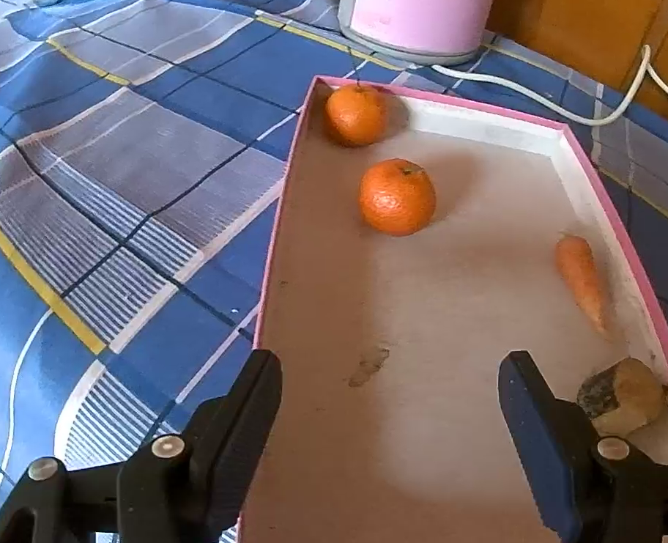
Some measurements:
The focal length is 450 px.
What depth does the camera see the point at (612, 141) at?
35.1 cm, roughly.
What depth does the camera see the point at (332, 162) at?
26.7 cm, roughly.
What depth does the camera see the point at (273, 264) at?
18.8 cm, roughly.
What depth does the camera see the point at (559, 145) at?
29.2 cm, roughly.
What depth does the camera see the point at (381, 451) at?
16.3 cm, roughly.
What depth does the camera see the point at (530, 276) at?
22.8 cm, roughly.
